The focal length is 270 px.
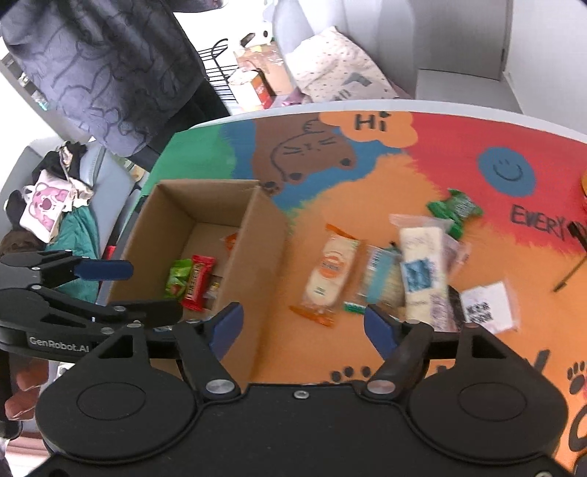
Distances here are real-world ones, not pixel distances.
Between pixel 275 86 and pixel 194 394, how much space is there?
1.930 meters

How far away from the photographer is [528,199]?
0.871ft

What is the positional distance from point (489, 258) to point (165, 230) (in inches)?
15.76

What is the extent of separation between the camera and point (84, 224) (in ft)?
4.030

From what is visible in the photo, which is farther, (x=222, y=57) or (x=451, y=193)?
(x=222, y=57)

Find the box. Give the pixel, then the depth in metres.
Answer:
[206, 239], 0.363 metres

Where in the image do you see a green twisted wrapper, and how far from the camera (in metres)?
[455,209], 0.260 metres

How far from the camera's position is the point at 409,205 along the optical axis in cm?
31.3

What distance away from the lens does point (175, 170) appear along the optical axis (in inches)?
18.71

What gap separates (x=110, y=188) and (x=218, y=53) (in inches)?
44.47

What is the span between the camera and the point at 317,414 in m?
0.049

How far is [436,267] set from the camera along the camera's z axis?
0.742 ft

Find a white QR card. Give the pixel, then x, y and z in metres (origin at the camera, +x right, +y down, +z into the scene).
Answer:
(488, 305), at (0.180, 0.061, 0.213)

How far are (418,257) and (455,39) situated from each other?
187.7 centimetres

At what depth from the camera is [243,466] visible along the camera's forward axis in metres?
0.034

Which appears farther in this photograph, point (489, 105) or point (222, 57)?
point (222, 57)

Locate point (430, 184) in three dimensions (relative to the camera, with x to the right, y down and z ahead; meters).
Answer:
(0.165, -0.074, 0.317)

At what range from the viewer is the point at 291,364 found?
0.270m

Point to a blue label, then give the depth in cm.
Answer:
[420,268], 23.3 cm

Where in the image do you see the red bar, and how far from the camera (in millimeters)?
(196, 283), 318 millimeters

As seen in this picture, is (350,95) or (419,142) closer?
(419,142)

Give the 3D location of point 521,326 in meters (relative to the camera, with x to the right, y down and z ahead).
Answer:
(0.237, 0.090, 0.212)

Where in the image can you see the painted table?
[459,139]
